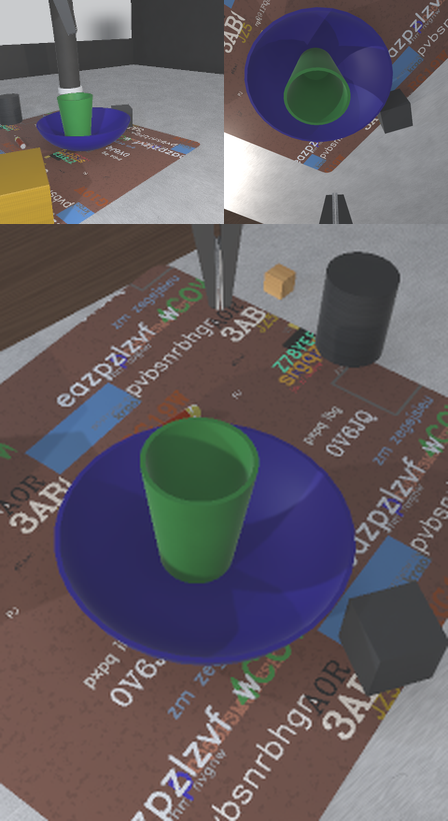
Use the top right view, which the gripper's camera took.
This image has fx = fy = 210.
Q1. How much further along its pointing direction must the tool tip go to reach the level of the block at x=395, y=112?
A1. Close to 17.6 centimeters.

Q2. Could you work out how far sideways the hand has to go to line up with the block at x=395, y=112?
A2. Just about 8.9 centimeters right.

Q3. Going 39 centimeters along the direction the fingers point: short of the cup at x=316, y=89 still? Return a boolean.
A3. false

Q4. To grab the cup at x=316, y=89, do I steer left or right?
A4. Left, as far as I can tell.

